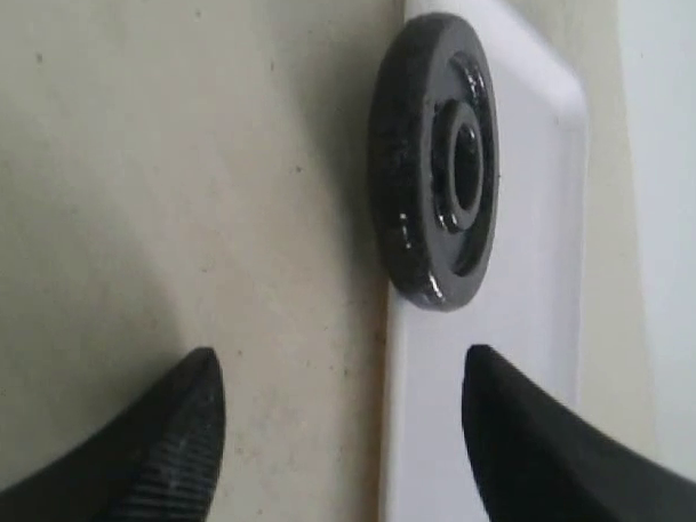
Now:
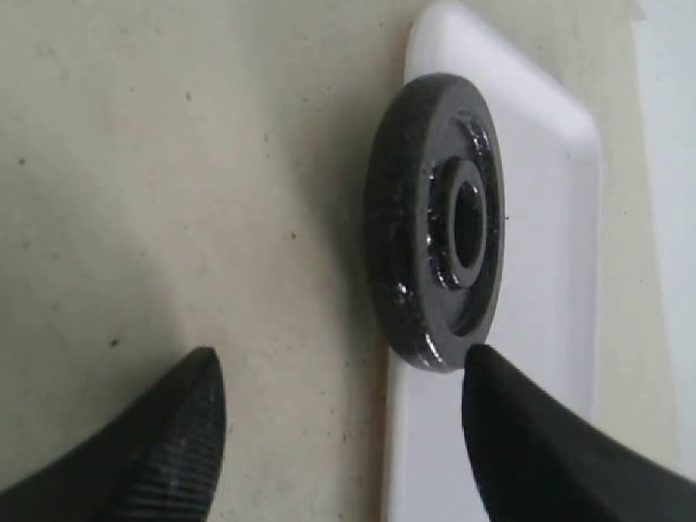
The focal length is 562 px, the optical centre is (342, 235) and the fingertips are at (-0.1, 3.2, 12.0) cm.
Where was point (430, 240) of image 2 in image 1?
[432, 177]
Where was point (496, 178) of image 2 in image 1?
[491, 126]
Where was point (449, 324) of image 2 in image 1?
[450, 264]
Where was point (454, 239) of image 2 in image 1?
[454, 179]
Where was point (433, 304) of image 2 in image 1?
[435, 240]
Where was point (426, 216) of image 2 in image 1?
[429, 150]
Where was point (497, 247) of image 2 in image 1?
[492, 194]
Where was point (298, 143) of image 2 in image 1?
[303, 75]
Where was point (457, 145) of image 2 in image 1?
[455, 89]
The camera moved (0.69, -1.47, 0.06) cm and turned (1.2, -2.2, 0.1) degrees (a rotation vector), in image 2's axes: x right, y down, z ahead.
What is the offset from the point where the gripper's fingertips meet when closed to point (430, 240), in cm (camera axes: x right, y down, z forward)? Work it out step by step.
Match in image 1: (432, 177)
Lens distortion: small
Corrected for the turn = (432, 177) rotated by (-1.2, 2.2, -0.1) degrees = (454, 188)
Disparity in y = 188 - 240 = -52 px
Pixels from centre = 188 - 235 = -47 px
Depth = (focal length * move down - pixels from centre * move ahead) / disparity = (562 * (-1.47) - (-47) * 0.06) / (-52) = (-826.14 - (-2.82)) / (-52) = -823.32 / (-52) = 15.8 cm
Right of the camera = (x - centre x) * depth / focal length = (430 - 342) * 15.8 / 562 = 2.5 cm
Down from the camera = (y - centre y) * depth / focal length = (240 - 235) * 15.8 / 562 = 0.1 cm
Offset = (right, down, depth) - fingertips = (2.5, 0.1, 15.8) - (-0.1, 3.2, 12.0) = (2.6, -3.1, 3.8) cm
Between the fingers? no
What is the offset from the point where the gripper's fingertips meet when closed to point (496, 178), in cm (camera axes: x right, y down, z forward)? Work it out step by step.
Match in image 1: (491, 126)
Lens distortion: small
Corrected for the turn = (491, 126) rotated by (-1.2, 2.2, -0.1) degrees = (514, 137)
Disparity in y = 137 - 178 = -41 px
Pixels from centre = 137 - 235 = -98 px
Depth = (focal length * move down - pixels from centre * move ahead) / disparity = (562 * (-1.47) - (-98) * 0.06) / (-41) = (-826.14 - (-5.88)) / (-41) = -820.26 / (-41) = 20.0 cm
Right of the camera = (x - centre x) * depth / focal length = (496 - 342) * 20.0 / 562 = 5.5 cm
Down from the camera = (y - centre y) * depth / focal length = (178 - 235) * 20.0 / 562 = -2.0 cm
Offset = (right, down, depth) - fingertips = (5.5, -2.0, 20.0) - (-0.1, 3.2, 12.0) = (5.6, -5.2, 8.0) cm
Between the fingers? no
